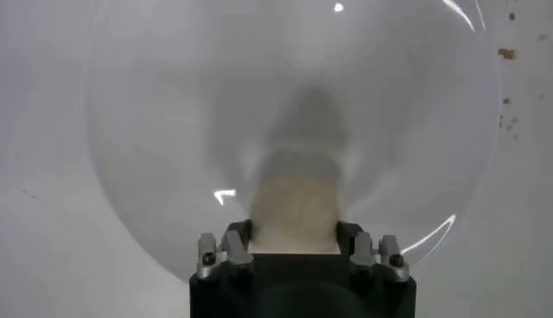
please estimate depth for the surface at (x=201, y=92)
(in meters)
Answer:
roughly 0.23 metres
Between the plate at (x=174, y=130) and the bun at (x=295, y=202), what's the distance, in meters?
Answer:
roughly 0.12 metres
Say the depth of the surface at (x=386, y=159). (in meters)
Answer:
roughly 0.24 metres
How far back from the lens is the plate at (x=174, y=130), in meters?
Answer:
roughly 0.24 metres
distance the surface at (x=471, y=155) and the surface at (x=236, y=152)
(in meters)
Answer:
roughly 0.20 metres
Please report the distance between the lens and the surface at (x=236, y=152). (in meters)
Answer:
roughly 0.24 metres
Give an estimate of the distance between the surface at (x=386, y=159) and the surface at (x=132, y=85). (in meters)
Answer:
roughly 0.22 metres
